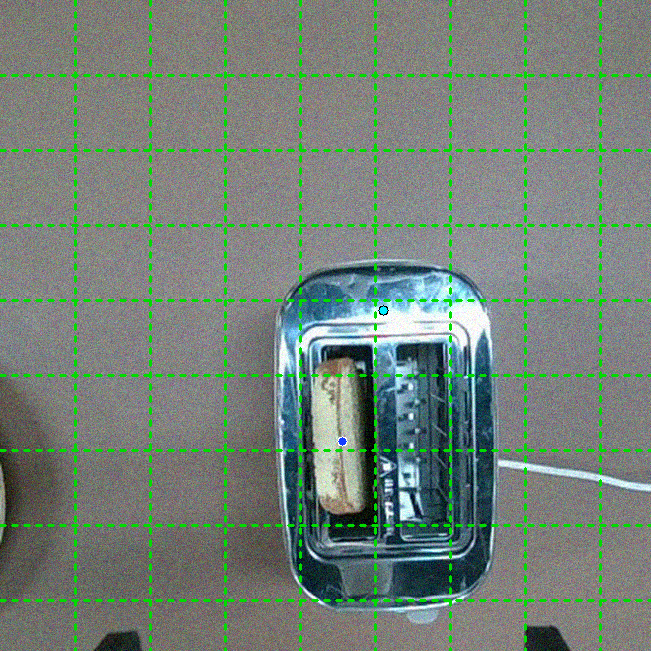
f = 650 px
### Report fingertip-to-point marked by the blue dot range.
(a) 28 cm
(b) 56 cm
a

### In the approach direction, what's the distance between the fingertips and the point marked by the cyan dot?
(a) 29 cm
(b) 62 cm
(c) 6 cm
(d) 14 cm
a

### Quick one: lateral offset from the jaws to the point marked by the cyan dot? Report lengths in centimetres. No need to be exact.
right by 2 cm

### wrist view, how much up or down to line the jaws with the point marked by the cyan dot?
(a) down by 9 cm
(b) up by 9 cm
b

